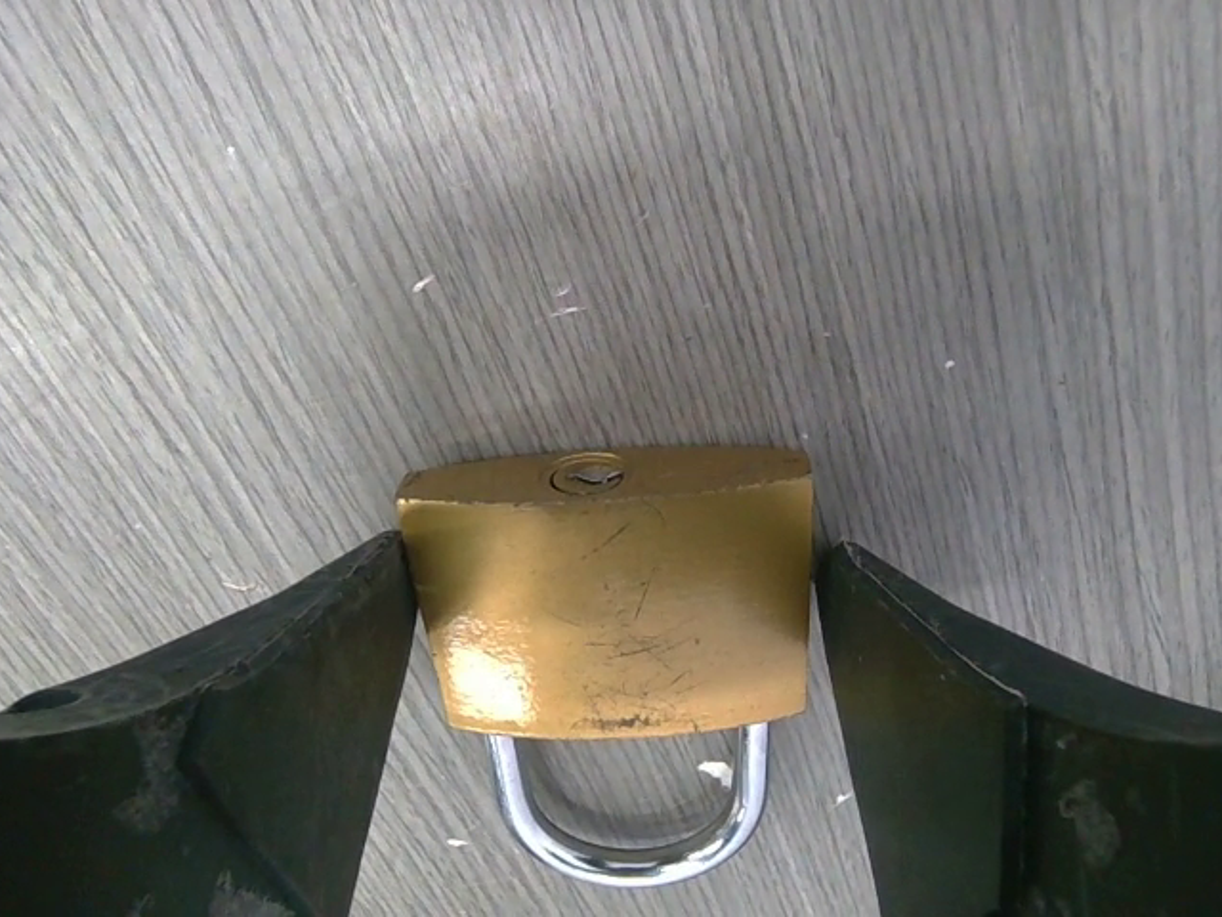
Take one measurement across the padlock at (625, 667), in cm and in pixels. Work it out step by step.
Real size ≈ 6.3 cm
Edges: (438, 675), (807, 660)
Size in the image = √((807 − 438)² + (675 − 660)²) = 369 px
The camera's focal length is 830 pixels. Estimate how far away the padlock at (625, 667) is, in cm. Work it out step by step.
Depth = focal length × real size ÷ size in the image = 830 × 6.3 ÷ 369 = 14.2 cm
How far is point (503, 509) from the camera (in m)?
0.129
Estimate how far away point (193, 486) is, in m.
0.147
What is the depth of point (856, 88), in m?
0.117
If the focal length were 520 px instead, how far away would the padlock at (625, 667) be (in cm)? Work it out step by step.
Depth = focal length × real size ÷ size in the image = 520 × 6.3 ÷ 369 = 8.9 cm
